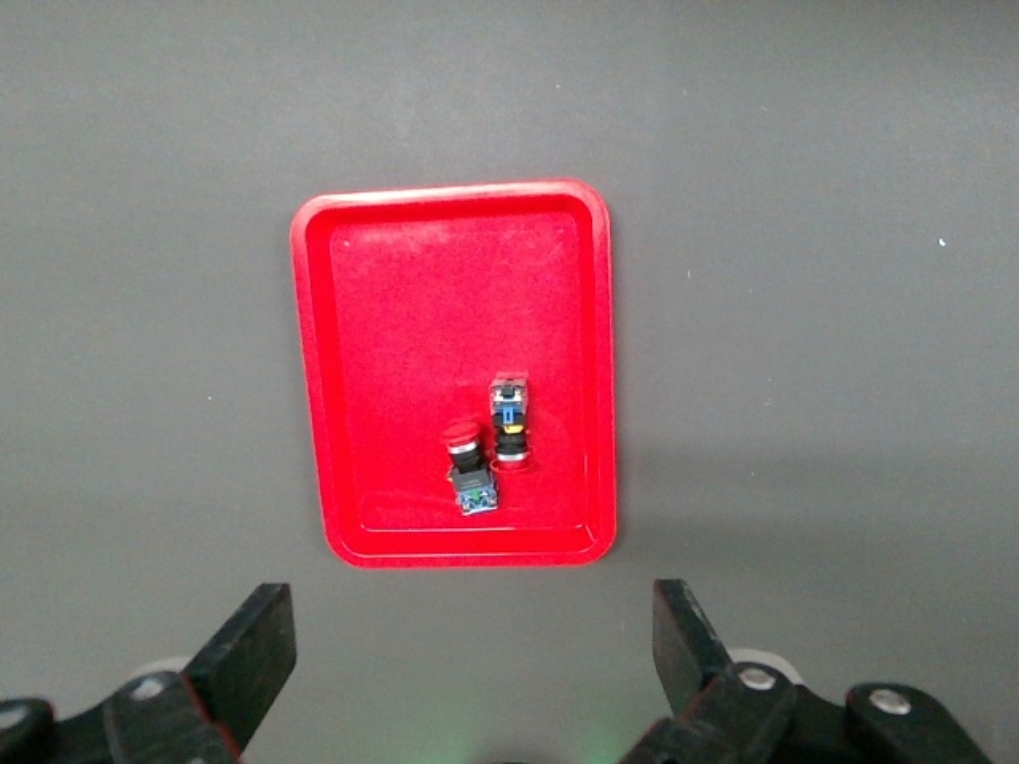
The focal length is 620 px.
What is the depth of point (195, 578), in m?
0.618
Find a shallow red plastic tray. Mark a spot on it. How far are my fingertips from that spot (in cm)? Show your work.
Where the fingertips would meet: pixel (475, 622), depth ≈ 16.4 cm
Shallow red plastic tray: pixel (433, 290), depth ≈ 54.5 cm
Forward = object depth − fingertip depth = 54.5 − 16.4 = 38.1 cm
Right of the fingertips ≈ -6.1 cm
Down from the fingertips ≈ -14.9 cm
Total distance = √(forward² + right² + down²) = √(38.1² + (-6.1)² + (-14.9)²) = 41.4 cm
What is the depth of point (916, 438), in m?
0.538
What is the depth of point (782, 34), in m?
0.485
